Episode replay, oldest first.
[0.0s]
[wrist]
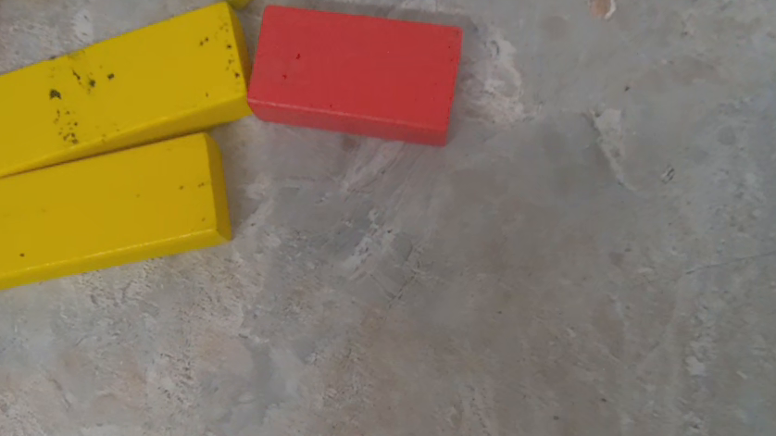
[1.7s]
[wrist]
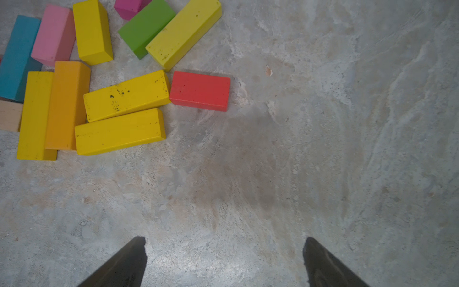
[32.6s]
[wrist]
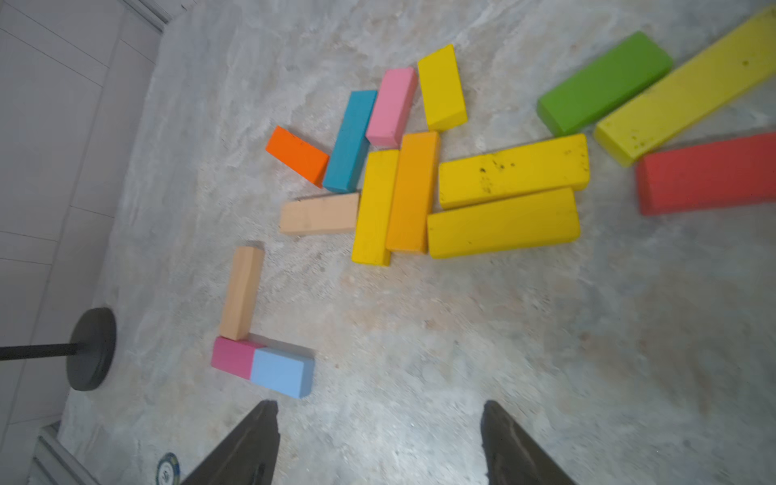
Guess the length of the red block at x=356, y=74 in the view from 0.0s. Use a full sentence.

The length of the red block at x=356, y=74 in the view from 0.0s is about 2.4 in.

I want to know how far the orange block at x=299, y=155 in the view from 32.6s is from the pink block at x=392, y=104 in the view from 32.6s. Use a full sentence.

The distance from the orange block at x=299, y=155 in the view from 32.6s to the pink block at x=392, y=104 in the view from 32.6s is 4.2 in.

